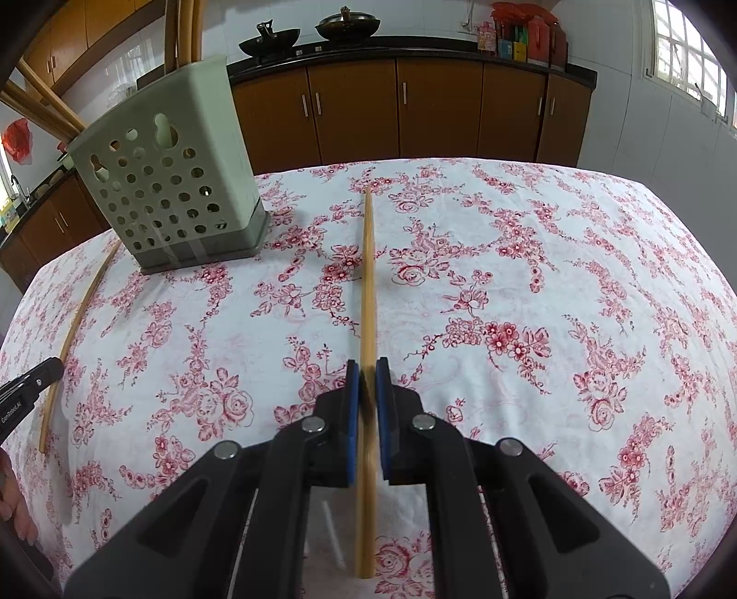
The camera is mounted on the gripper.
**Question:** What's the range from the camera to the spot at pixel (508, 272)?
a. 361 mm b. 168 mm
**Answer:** b. 168 mm

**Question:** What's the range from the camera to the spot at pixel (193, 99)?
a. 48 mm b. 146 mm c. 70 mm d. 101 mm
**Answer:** d. 101 mm

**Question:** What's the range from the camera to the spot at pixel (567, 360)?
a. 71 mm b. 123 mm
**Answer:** b. 123 mm

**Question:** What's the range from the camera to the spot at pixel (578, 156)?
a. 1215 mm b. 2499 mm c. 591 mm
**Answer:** a. 1215 mm

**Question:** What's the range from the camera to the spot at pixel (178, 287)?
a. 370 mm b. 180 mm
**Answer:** b. 180 mm

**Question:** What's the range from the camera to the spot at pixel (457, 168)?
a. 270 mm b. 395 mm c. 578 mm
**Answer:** a. 270 mm

